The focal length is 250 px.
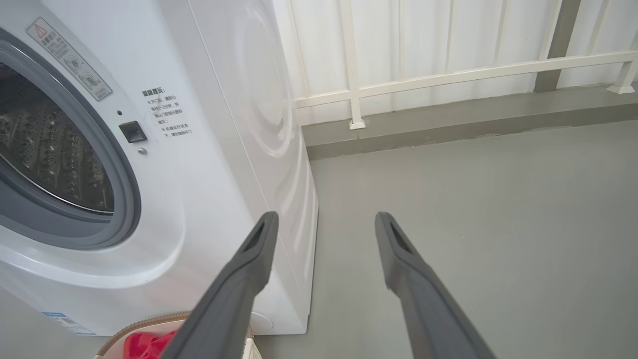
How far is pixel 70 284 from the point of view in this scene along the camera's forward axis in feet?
1.369

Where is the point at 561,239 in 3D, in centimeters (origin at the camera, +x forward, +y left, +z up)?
(54.8, -58.1, -14.3)

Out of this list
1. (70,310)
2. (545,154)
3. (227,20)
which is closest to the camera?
(227,20)

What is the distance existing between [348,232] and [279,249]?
358 millimetres

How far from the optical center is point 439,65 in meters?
1.004

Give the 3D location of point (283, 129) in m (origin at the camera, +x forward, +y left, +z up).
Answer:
(0.492, 0.068, 0.100)

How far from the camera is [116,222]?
1.137ft

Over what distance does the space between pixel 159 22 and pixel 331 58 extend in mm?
921

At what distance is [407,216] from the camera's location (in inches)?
28.39

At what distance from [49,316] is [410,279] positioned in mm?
829

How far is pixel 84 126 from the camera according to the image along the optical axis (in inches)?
10.22

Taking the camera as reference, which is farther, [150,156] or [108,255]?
[108,255]

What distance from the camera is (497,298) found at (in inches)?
18.79

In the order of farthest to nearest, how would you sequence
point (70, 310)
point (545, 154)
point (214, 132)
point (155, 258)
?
point (545, 154) > point (70, 310) > point (155, 258) > point (214, 132)

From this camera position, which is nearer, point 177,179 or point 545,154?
point 177,179

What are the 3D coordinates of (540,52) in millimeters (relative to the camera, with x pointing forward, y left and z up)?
(937, -910, 515)

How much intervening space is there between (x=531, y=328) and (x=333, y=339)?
366 mm

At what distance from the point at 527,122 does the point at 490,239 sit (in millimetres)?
628

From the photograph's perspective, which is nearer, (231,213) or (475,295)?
(231,213)

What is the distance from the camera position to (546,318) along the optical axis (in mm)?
425

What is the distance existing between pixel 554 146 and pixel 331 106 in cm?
86.5

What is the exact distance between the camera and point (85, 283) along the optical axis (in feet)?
1.366

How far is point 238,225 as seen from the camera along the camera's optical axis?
0.311 metres
